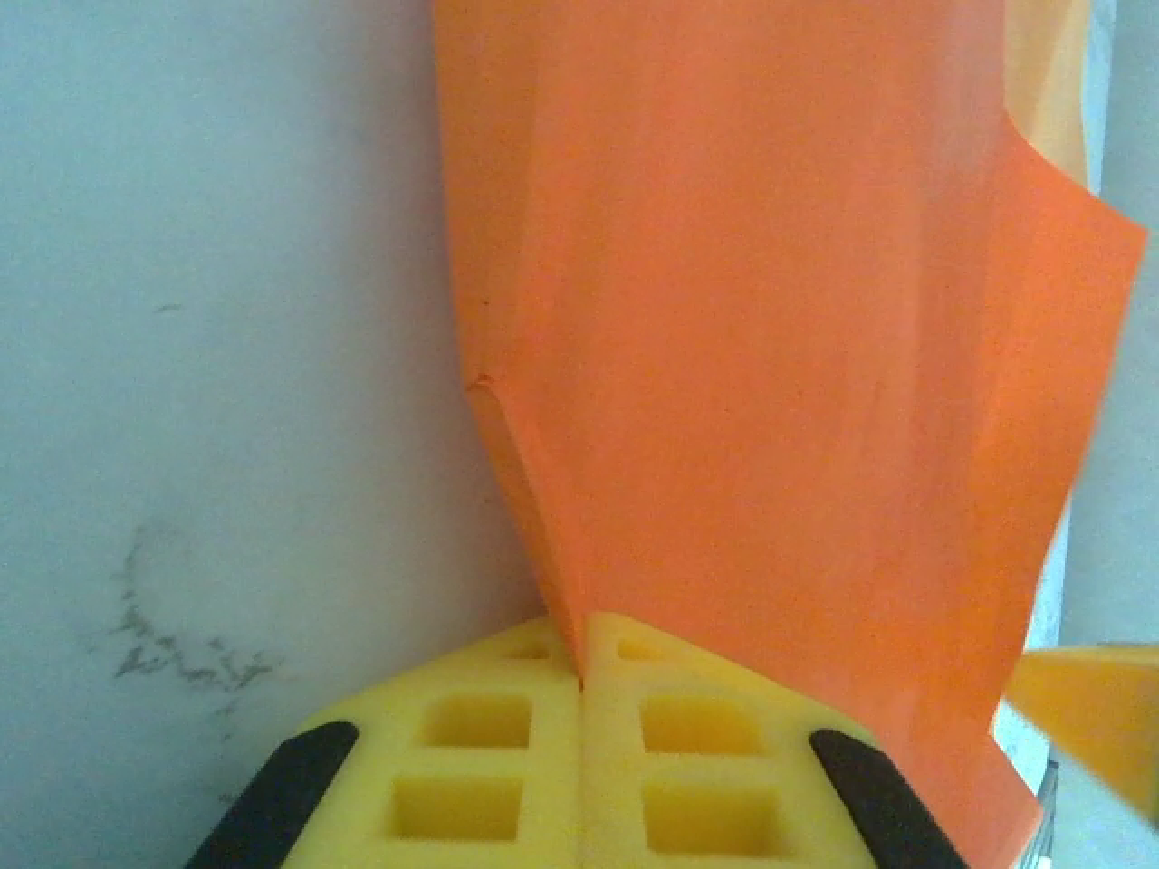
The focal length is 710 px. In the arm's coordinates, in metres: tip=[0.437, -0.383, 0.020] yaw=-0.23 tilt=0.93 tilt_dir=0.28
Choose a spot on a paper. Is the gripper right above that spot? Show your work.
Paper: at (761, 326)
Where the gripper would land: (573, 648)
Gap right in the image ≈ 0.047 m
Gap up in the image ≈ 0.045 m
Image right, in the arm's axes = (cos(yaw), sin(yaw)) = (cos(-0.23), sin(-0.23)) = (0.974, -0.228)
Image up, in the arm's axes = (-sin(yaw), cos(yaw)) = (0.228, 0.974)
Move = gap right · image right + gap up · image up = 0.047 · (0.974, -0.228) + 0.045 · (0.228, 0.974) = (0.056, 0.033) m
Target = tip + move = (0.437, -0.383) + (0.056, 0.033) = (0.493, -0.350) m
Length of the move = √(0.056² + 0.033²) = 0.065 m
Lined up (within 0.02 m)? 0.065 ≥ 0.02, so no
